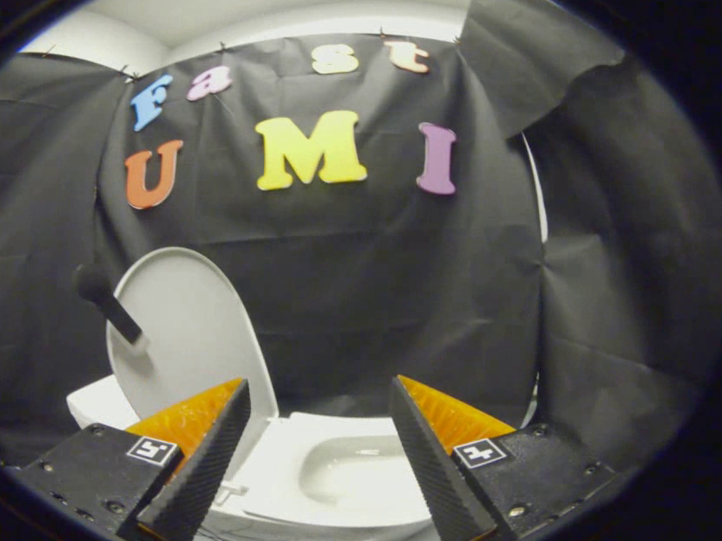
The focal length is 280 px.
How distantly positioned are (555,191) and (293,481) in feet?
3.700

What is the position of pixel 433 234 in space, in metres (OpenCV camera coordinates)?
(0.268, -0.150, 0.992)

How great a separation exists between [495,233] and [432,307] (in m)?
0.407

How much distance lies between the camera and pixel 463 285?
1.016m

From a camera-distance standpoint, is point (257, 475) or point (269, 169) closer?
point (257, 475)

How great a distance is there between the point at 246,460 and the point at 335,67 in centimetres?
150.7

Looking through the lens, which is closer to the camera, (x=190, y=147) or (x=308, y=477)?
(x=308, y=477)

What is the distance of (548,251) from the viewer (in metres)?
0.845

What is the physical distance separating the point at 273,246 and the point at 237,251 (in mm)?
146

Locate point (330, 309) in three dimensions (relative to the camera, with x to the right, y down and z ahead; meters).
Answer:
(-0.111, 0.167, 1.023)

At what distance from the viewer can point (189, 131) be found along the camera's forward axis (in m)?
0.914

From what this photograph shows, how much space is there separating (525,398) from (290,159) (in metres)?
1.408

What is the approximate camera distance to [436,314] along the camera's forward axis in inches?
40.85

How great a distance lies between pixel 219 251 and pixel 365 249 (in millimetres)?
560

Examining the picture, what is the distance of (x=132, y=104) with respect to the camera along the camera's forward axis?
841 mm

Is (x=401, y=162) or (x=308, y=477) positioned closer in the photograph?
(x=308, y=477)

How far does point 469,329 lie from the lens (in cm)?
101.8

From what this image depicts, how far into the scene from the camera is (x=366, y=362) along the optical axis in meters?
1.063

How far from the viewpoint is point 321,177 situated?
0.944 metres

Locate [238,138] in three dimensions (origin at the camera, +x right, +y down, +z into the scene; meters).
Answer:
(-0.473, -0.620, 0.919)

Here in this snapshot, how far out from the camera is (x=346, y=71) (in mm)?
867
